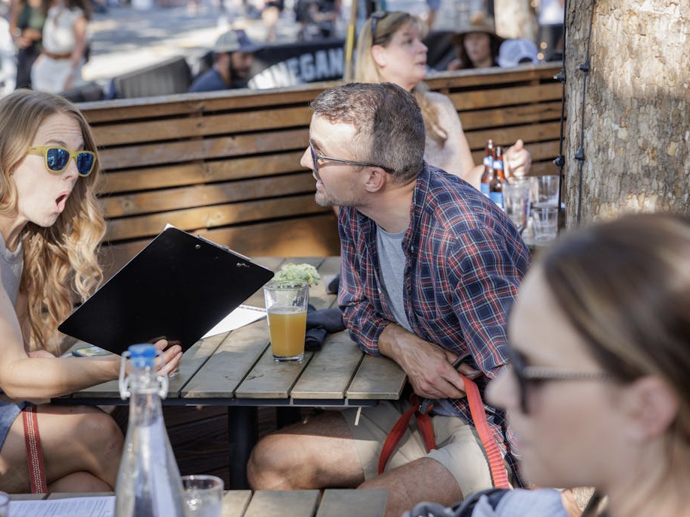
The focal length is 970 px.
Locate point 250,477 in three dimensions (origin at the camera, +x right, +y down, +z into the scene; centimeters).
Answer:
(-28, 65, 290)

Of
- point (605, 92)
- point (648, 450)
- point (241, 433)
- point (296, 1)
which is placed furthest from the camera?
point (296, 1)

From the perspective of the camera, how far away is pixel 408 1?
3156 centimetres

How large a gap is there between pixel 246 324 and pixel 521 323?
6.63ft

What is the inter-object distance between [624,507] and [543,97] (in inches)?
238

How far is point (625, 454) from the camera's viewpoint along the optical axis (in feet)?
4.00

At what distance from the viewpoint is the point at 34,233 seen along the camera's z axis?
3.14 metres

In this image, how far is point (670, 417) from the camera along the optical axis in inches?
46.5

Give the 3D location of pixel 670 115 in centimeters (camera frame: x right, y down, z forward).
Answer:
(80, -35, 238)

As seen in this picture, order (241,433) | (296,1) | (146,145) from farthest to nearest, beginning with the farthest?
1. (296,1)
2. (146,145)
3. (241,433)

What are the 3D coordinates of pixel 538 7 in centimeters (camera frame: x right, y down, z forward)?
(304, -394, 1518)

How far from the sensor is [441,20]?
25.0 metres

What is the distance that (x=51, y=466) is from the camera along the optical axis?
9.07ft

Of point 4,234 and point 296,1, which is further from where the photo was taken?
point 296,1

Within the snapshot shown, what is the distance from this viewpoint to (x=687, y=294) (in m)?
1.15

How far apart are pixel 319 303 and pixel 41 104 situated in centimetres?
115

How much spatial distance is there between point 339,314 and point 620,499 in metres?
1.93

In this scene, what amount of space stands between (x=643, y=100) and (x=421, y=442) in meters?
1.15

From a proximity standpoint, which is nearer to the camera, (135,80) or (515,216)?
(515,216)

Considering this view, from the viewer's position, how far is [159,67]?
32.3 feet

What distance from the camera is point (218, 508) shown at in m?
1.60

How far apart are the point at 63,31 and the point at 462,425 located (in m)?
8.93

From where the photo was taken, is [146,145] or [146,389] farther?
[146,145]
